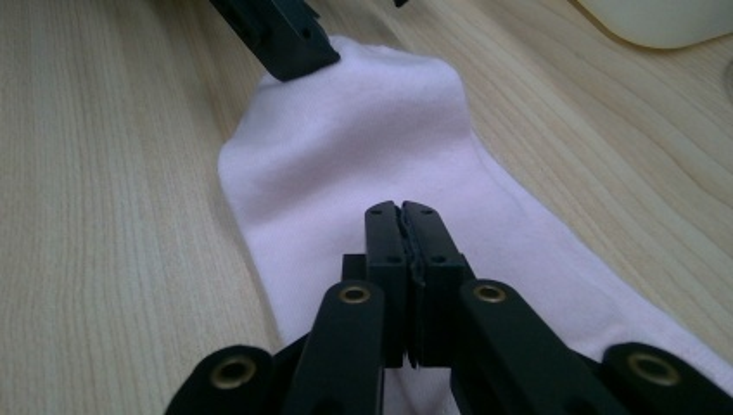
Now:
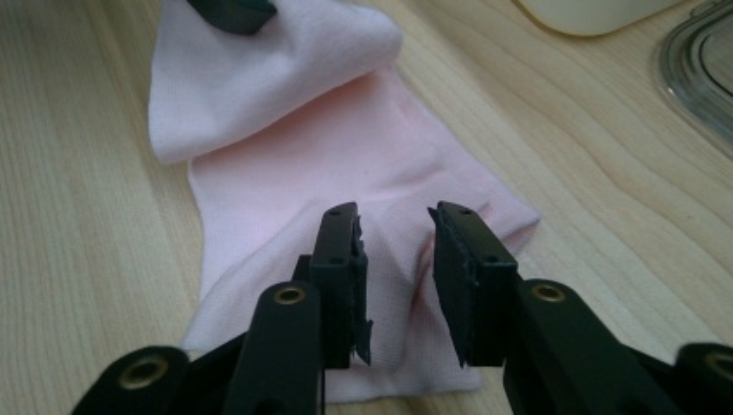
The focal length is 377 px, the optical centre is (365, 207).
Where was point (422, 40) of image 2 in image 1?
[496, 40]
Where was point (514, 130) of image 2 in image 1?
[591, 127]
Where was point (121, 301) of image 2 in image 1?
[188, 254]
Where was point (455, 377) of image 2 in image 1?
hidden
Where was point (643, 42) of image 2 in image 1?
[716, 59]
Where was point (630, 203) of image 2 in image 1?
[716, 205]
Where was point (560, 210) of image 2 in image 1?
[644, 205]
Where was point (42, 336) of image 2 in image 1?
[102, 281]
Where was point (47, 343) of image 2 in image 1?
[107, 289]
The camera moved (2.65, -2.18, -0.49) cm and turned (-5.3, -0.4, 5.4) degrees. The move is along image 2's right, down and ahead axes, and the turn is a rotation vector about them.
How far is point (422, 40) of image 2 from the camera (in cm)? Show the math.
In image 1: (496, 40)
Lens distortion: small
With the camera's turn undone = (496, 40) rotated by (5.3, 0.4, -5.4) degrees = (487, -17)
Shift in x = 487 - 422 = 65 px
Pixels from centre = 487 - 365 = 122 px
Depth = (focal length * move right - pixels from centre * move ahead) / shift = (377 * 2.65 - 122 * (-0.49)) / 65 = (999.05 - (-59.78)) / 65 = 1058.83 / 65 = 16.3 cm
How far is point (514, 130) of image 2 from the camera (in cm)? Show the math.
In image 1: (591, 127)
Lens distortion: small
With the camera's turn undone = (591, 127) rotated by (5.3, 0.4, -5.4) degrees = (590, 67)
Shift in x = 590 - 514 = 76 px
Pixels from centre = 590 - 365 = 225 px
Depth = (focal length * move right - pixels from centre * move ahead) / shift = (377 * 2.65 - 225 * (-0.49)) / 76 = (999.05 - (-110.25)) / 76 = 1109.3 / 76 = 14.6 cm
